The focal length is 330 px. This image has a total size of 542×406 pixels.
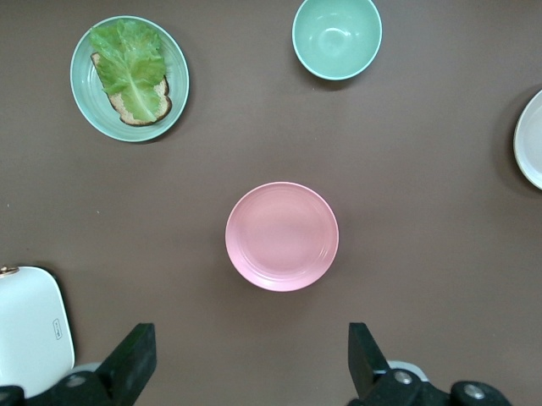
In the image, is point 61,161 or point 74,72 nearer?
point 74,72

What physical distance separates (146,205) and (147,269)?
0.121m

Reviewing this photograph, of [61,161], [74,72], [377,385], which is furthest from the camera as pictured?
[61,161]

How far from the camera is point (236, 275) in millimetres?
613

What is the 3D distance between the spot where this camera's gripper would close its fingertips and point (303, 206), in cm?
42.9

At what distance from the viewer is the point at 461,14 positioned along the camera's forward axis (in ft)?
1.733

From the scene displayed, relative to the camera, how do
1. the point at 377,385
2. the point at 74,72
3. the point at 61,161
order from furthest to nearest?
the point at 61,161 > the point at 74,72 > the point at 377,385

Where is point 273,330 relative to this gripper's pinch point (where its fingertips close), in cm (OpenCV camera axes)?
(0.9, 17.5, 46.4)

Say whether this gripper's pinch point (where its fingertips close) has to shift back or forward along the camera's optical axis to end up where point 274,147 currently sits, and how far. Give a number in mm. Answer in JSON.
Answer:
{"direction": "forward", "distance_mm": 409}

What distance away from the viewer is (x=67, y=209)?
1.979 ft

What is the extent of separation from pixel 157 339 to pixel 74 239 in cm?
24.9

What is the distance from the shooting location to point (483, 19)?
0.528 m

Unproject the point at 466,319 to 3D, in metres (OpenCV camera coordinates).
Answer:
(0.361, 0.212, 0.610)

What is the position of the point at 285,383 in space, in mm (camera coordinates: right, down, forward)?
(24, 350, 645)

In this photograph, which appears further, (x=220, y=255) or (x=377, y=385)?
(x=220, y=255)

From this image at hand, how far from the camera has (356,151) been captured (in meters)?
0.569

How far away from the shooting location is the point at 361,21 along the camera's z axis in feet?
1.704

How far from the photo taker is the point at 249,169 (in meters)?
0.581

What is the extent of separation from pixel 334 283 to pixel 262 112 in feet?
1.098

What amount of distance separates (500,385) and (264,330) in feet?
1.529

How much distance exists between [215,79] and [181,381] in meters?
0.583

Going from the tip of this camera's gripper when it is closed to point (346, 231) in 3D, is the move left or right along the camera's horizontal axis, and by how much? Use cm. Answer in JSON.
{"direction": "right", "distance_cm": 14.2}

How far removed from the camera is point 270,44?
54.6cm

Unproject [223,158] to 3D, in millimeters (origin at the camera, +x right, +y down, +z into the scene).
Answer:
(-88, -85, 579)

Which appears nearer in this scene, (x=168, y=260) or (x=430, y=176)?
(x=430, y=176)

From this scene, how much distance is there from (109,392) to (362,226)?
527 millimetres

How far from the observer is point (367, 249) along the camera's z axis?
1.957ft
